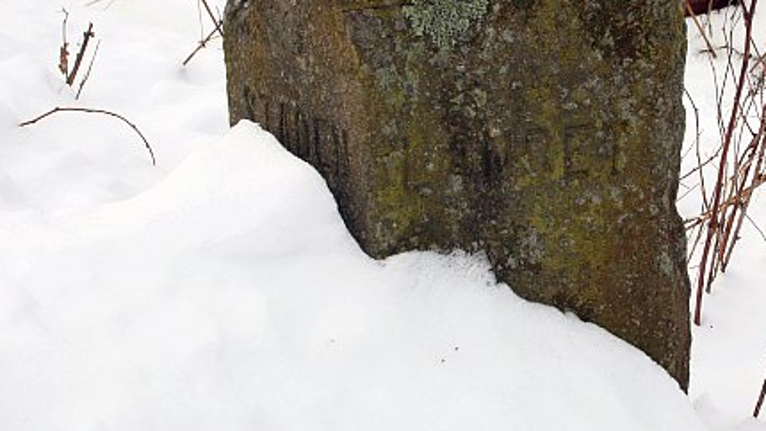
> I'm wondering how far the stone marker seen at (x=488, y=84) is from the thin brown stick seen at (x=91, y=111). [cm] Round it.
It's about 82 centimeters.
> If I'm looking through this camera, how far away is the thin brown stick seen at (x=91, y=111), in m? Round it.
I'd say 1.75 meters.
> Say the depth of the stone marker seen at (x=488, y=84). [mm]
Around 1185 millimeters.
